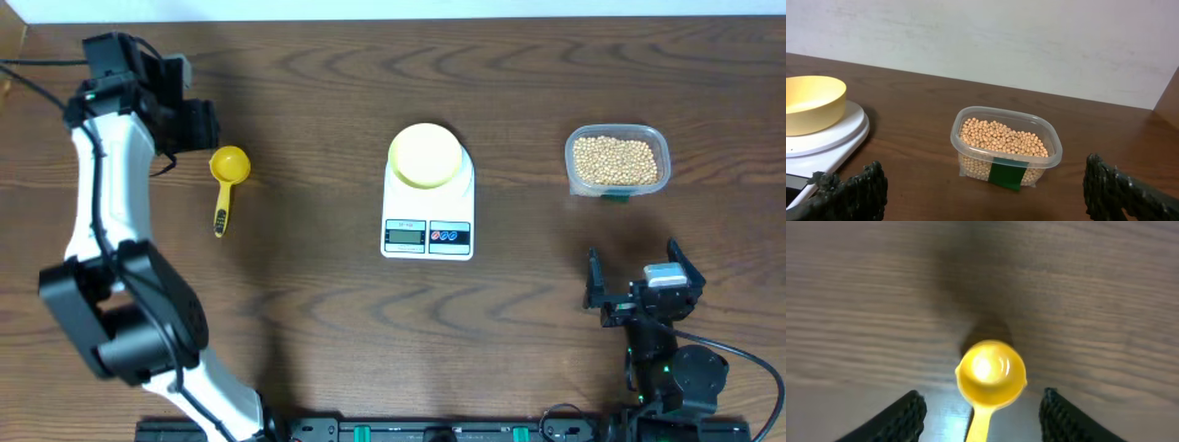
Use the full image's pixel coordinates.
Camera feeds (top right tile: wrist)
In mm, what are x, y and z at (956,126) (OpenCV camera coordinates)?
(-35, 25, 288)

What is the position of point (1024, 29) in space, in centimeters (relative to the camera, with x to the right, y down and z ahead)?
(11.9, -21.9, 54.4)

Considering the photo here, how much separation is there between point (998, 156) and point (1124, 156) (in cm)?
32.1

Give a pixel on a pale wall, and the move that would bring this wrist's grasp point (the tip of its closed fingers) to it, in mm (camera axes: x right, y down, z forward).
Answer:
[1000, 37], offset (56, -237, 462)

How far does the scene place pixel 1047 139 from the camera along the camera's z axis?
32.1cm

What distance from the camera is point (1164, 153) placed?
1.452 ft

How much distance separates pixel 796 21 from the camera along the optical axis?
1.828 feet

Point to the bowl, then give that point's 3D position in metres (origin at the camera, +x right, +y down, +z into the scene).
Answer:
(811, 100), at (-0.283, -0.014, 0.330)

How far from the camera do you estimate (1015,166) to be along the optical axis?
254 millimetres

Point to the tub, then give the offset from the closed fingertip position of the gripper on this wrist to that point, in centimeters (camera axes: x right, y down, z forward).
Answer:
(1001, 144), offset (3.1, 1.8, 20.0)

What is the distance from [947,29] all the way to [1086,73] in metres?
0.43

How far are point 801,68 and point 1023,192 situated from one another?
654 mm

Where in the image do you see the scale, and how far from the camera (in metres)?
(831, 133), 0.288 metres

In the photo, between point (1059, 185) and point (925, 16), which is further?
point (925, 16)

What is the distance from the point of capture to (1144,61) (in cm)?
57.6

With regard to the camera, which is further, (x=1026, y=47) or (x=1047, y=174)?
(x=1026, y=47)

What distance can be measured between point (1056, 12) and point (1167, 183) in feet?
1.46

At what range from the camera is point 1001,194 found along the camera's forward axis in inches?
11.17

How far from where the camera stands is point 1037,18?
20.85 inches

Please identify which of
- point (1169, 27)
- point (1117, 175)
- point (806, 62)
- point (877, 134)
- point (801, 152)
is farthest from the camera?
point (806, 62)

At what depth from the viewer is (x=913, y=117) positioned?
414mm
